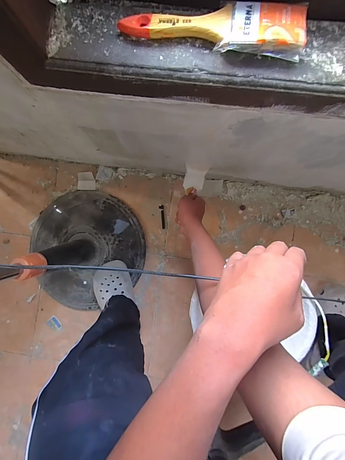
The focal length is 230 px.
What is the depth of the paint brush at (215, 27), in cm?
24.5
